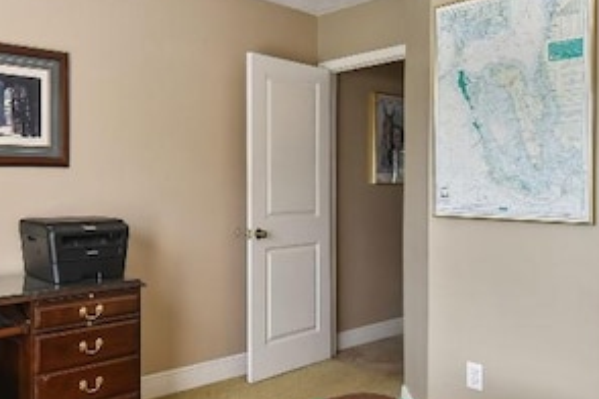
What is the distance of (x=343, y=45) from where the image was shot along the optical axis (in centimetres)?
431

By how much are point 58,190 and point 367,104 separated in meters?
2.70

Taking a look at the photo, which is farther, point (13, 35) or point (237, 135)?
point (237, 135)

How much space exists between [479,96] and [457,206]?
0.52m

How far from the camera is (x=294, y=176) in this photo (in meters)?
4.02

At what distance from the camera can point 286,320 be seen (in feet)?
13.0

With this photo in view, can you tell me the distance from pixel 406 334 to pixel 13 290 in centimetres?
217

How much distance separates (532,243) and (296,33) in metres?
2.37

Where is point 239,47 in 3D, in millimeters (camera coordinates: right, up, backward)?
(-423, 1017, -3909)

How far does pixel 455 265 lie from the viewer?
2946mm

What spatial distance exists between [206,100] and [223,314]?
1.40 metres

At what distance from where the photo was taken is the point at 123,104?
328 centimetres

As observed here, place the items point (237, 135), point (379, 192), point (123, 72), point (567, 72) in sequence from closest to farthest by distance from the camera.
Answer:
point (567, 72) → point (123, 72) → point (237, 135) → point (379, 192)

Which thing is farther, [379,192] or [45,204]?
[379,192]

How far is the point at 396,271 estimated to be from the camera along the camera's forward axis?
513 cm

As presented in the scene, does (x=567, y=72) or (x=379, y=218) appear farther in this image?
(x=379, y=218)

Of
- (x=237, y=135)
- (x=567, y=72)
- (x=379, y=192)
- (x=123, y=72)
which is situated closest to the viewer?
(x=567, y=72)

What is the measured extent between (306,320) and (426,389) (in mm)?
1217

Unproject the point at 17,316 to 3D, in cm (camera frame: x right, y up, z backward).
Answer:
(-121, -50, -236)

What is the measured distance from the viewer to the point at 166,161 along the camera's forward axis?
3.49 metres

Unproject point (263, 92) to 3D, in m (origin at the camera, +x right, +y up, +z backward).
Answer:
(-0.25, 0.69, -3.79)

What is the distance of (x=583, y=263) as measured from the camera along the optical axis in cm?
256

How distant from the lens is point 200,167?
3.68 m
